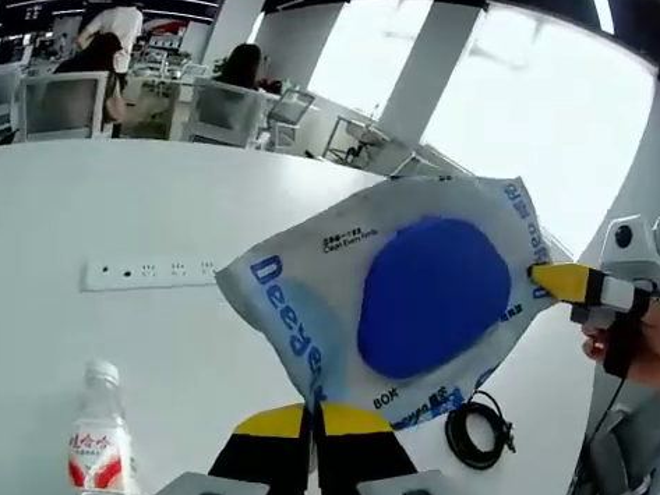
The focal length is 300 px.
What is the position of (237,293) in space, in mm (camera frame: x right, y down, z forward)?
(-32, 16, 97)

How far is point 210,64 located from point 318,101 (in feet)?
8.586

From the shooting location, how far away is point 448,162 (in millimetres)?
2414

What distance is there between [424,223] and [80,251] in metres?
0.420

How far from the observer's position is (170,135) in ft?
7.899

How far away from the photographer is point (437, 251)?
5.65 inches

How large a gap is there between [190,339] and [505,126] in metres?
2.614

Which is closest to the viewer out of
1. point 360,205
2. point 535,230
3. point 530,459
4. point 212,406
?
point 360,205

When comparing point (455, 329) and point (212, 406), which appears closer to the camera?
point (455, 329)

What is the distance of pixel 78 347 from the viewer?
0.204 meters

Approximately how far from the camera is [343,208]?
12.6cm

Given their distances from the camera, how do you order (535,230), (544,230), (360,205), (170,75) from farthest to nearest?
(170,75), (544,230), (535,230), (360,205)

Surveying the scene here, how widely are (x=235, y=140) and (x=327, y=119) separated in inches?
72.96

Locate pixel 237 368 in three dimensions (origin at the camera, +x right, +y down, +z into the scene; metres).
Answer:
(-0.096, 0.125, 0.277)

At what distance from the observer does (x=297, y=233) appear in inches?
4.49

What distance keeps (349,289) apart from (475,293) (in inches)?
3.11

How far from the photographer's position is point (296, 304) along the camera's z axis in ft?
0.339

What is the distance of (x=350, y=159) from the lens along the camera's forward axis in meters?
3.008

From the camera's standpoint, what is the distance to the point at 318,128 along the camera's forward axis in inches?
126.34

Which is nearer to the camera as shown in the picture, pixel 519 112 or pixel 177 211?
pixel 177 211

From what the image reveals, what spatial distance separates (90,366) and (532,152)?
2.591 metres

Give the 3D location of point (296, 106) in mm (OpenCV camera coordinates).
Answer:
(-320, -1441, 2745)

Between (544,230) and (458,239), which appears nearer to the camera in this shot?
(458,239)
